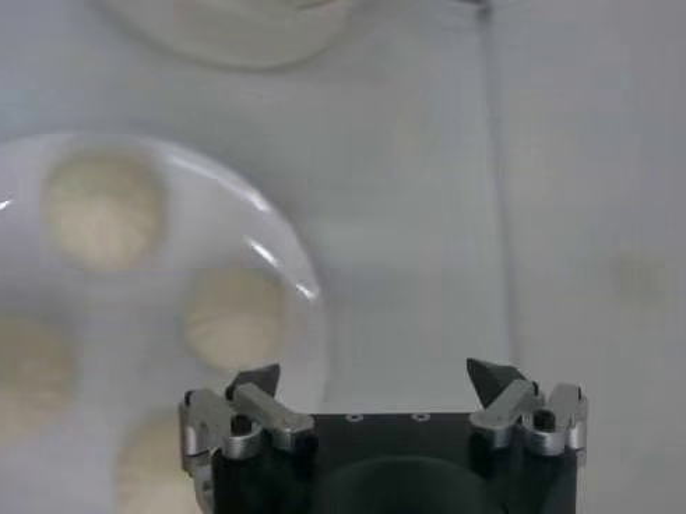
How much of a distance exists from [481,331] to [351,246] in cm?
17.5

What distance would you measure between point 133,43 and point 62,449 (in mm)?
321

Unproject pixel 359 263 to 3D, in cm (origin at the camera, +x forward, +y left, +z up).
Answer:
(44.8, -1.6, -0.6)

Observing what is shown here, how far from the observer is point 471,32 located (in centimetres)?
57.7

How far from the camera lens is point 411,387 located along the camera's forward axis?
44.6 cm

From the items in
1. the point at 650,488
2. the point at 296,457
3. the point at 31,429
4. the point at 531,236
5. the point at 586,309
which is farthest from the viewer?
the point at 531,236

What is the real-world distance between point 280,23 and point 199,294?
0.910 ft

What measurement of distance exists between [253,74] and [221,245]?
0.17m

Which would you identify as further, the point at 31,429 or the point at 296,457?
the point at 31,429

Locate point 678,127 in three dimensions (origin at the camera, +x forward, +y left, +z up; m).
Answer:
(0.380, -0.282, 0.109)

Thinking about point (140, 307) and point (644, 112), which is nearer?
point (140, 307)

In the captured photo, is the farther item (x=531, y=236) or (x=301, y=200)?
(x=531, y=236)

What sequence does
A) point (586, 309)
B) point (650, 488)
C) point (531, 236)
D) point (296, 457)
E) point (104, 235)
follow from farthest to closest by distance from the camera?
point (531, 236) > point (586, 309) > point (650, 488) > point (104, 235) > point (296, 457)

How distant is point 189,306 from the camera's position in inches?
14.59

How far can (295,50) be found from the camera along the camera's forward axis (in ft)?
1.51

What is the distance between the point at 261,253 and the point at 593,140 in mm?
340

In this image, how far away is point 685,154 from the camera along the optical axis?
37.4 centimetres

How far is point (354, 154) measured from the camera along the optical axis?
471 millimetres

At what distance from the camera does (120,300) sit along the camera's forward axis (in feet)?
1.15

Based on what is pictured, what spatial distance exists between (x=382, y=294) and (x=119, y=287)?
0.755ft

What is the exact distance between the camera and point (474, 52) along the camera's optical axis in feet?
1.89

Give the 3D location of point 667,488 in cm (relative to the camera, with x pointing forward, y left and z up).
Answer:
(37.7, -27.3, -19.5)

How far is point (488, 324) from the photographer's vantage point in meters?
0.50
